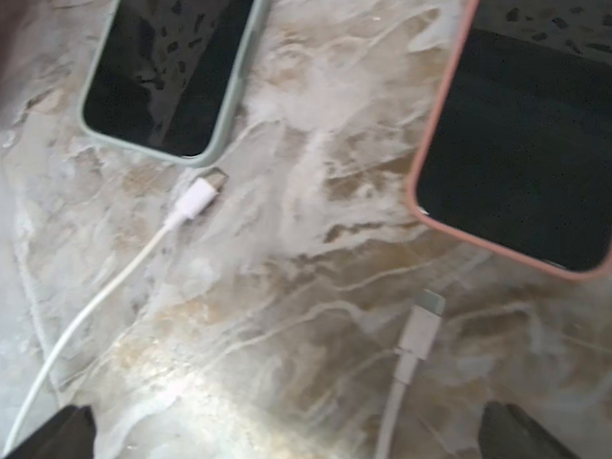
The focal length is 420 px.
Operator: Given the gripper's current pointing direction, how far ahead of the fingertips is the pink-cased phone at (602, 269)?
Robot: Estimated 6cm.
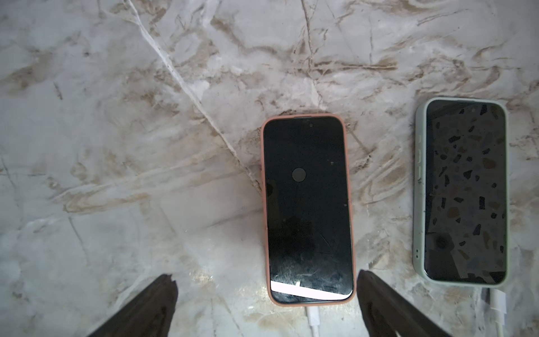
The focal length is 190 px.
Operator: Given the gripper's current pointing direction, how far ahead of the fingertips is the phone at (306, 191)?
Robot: Estimated 7cm.
